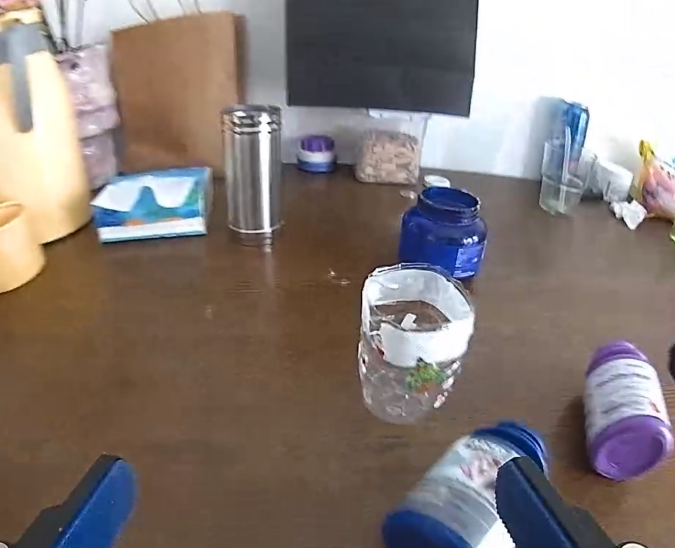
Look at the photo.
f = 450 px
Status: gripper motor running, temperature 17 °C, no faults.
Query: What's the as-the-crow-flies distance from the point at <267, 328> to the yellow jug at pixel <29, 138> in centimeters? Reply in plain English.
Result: Roughly 37.1 cm in a straight line.
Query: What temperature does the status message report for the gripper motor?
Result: The reported motor temperature is 17 °C.
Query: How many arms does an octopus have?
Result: Eight arms
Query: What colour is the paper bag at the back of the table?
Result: The paper bag is brown.
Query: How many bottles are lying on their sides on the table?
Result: Two bottles are lying on their sides.
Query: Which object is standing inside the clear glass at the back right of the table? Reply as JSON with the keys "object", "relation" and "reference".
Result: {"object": "blue can", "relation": "in", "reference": "clear glass"}
